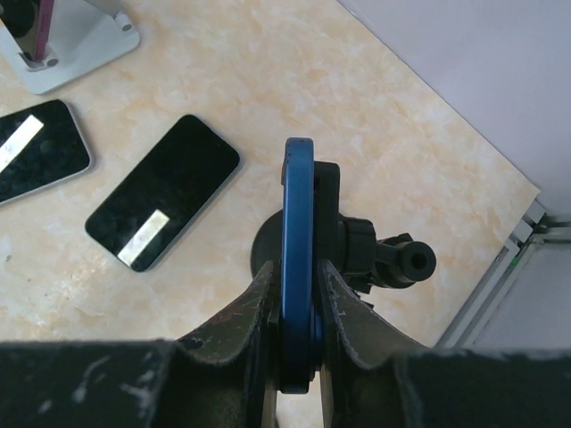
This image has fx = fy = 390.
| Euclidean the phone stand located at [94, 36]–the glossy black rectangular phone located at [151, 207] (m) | 0.167 |
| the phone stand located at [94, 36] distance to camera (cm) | 35.3 |
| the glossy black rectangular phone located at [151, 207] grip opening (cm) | 7.0 |
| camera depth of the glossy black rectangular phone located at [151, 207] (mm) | 357 |
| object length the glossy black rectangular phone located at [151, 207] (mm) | 145 |
